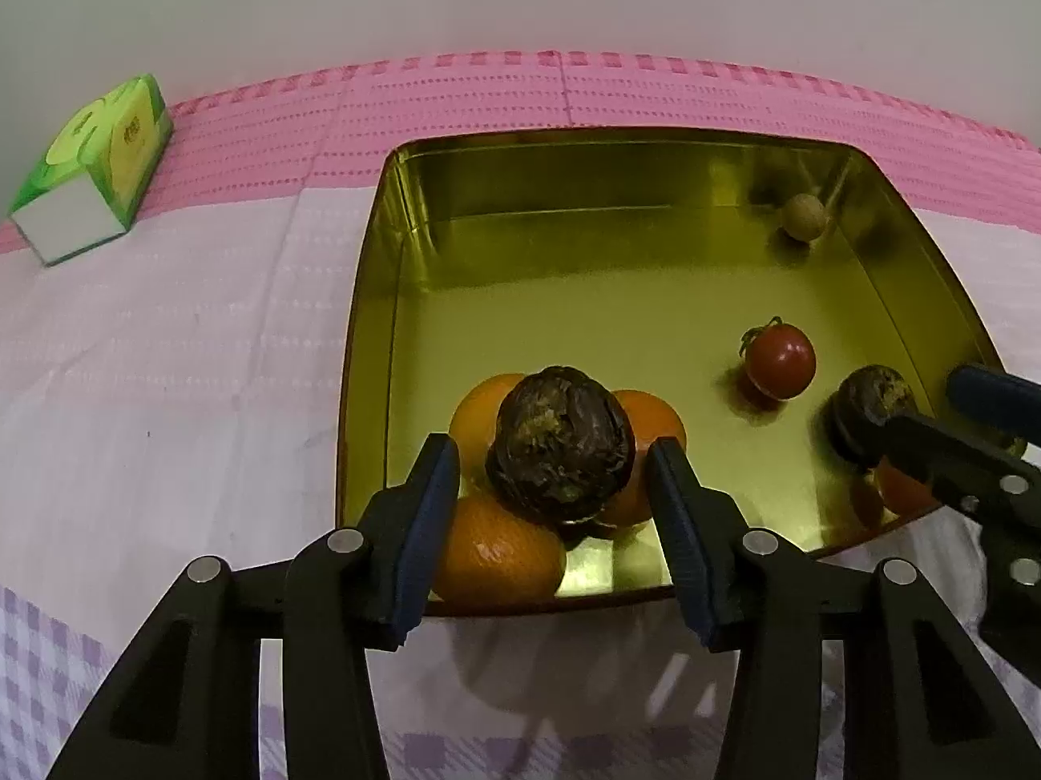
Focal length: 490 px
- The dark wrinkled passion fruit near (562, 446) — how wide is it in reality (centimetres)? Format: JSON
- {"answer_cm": 3.3}
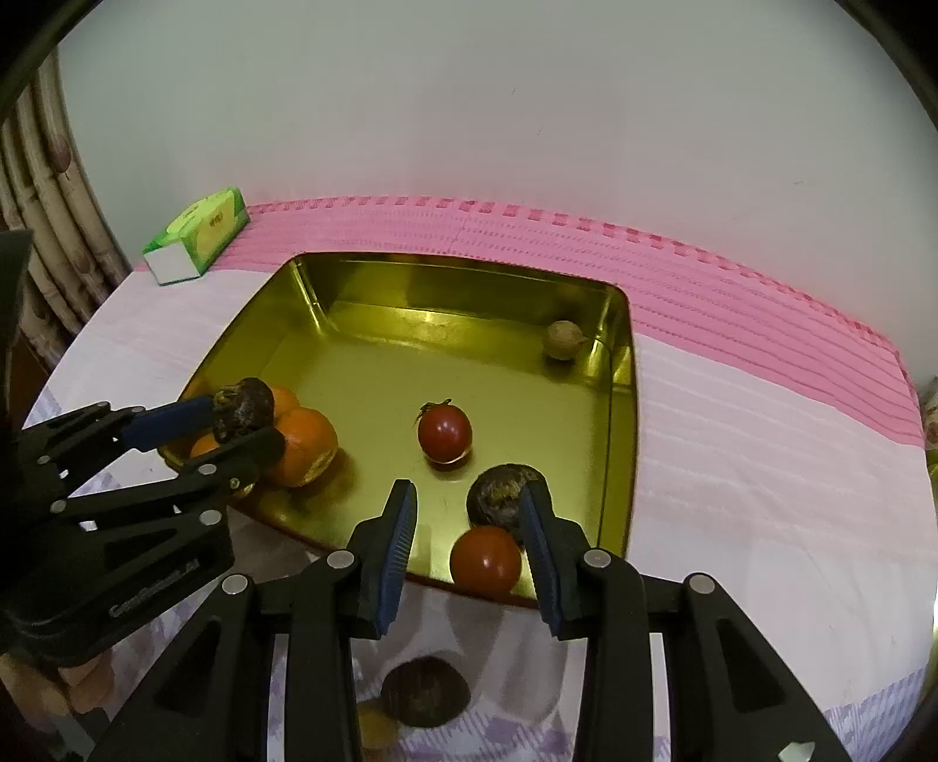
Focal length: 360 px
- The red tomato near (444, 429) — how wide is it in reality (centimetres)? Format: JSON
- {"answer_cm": 2.6}
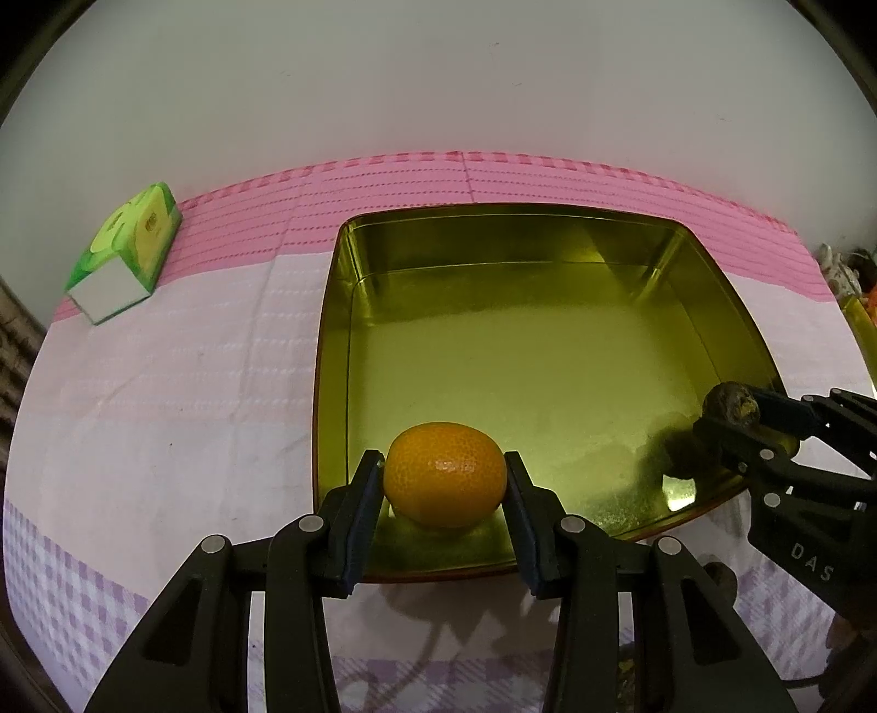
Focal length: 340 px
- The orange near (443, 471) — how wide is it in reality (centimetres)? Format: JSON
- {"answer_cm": 3.9}
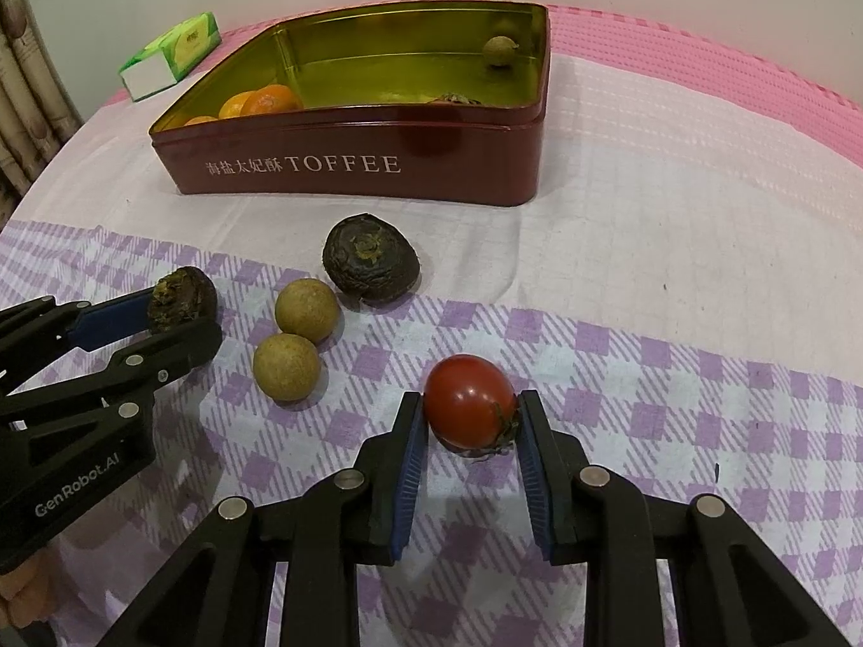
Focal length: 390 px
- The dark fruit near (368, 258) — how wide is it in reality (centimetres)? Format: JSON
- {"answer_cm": 3.1}
